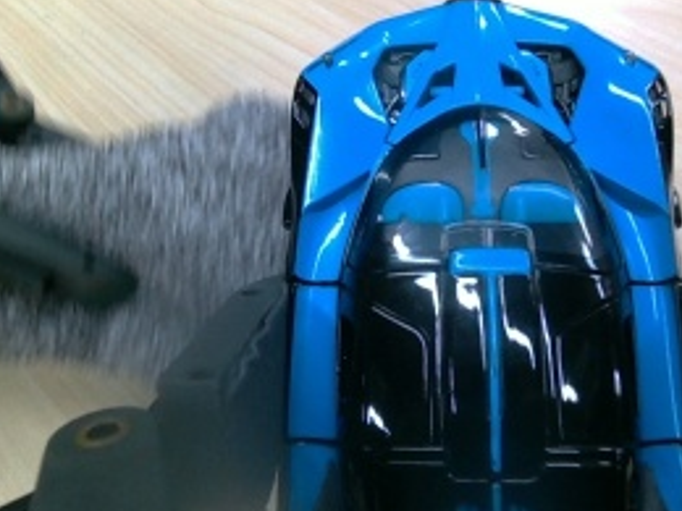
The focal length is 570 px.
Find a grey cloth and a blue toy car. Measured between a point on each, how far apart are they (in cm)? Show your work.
Grey cloth: at (166, 195), depth ≈ 13.9 cm
Blue toy car: at (491, 475), depth ≈ 7.2 cm
Offset across the image ≈ 8.5 cm
Depth offset = 13.9 − 7.2 = 6.7 cm
Distance = √(offset across the image² + depth offset²) = √(8.5² + 6.7²) = 10.8 cm
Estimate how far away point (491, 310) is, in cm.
7.4
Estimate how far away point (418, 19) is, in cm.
9.7
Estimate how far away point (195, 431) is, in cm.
6.1
